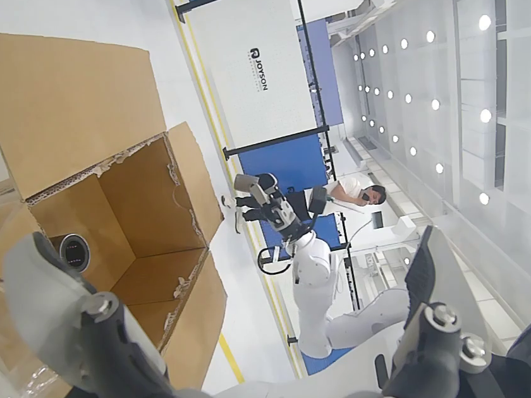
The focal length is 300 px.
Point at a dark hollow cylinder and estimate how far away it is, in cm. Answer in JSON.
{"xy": [74, 251], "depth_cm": 37.3}
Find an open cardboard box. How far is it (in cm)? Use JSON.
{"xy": [64, 94], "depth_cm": 26.7}
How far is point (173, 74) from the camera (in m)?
2.460
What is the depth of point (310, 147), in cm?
319.3
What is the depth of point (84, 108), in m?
0.294
